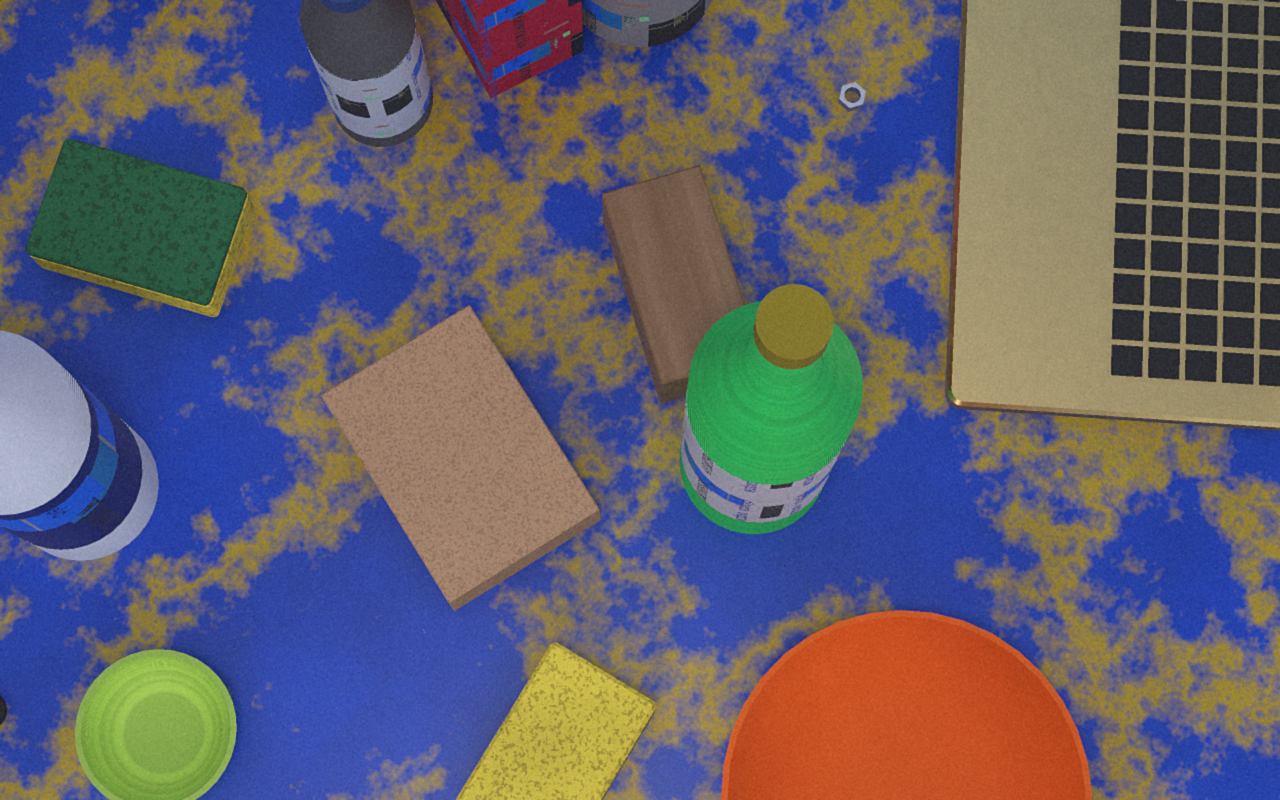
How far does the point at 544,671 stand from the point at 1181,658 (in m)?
0.322

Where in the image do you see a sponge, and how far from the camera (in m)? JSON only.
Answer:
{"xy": [140, 227], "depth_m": 1.165}

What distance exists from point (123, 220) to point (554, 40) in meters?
0.239

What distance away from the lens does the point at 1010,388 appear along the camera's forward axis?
3.837ft

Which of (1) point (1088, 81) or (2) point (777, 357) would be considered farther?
(1) point (1088, 81)

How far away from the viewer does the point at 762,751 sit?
3.682 feet

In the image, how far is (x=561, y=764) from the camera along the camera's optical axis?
111.3cm

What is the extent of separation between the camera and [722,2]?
122.4 centimetres

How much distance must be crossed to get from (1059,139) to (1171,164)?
0.195 feet

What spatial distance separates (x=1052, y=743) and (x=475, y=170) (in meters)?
0.418

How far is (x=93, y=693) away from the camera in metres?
1.124

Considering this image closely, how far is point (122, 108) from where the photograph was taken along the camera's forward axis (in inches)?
47.66

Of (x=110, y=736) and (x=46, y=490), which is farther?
(x=110, y=736)

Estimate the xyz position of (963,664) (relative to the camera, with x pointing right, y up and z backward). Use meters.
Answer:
(0.160, -0.131, -1.131)

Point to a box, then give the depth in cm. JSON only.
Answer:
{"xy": [462, 457], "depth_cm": 113.6}

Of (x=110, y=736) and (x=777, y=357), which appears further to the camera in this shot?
(x=110, y=736)

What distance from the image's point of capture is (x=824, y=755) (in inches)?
44.83

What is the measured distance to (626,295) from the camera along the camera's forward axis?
3.901 ft

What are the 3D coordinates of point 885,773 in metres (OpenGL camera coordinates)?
(0.122, -0.186, -1.137)
